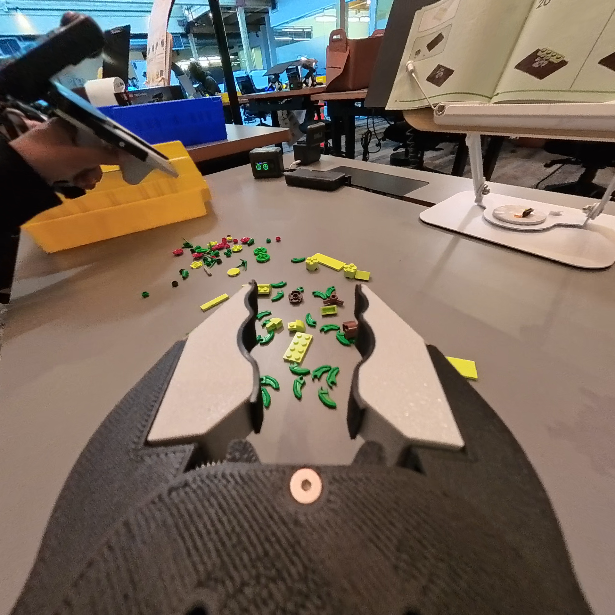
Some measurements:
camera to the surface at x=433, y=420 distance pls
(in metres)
0.066 m.
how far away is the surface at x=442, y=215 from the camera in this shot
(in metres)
0.403 m.
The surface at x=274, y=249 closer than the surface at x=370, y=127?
Yep.
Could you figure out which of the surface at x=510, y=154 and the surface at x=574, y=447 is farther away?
The surface at x=510, y=154.
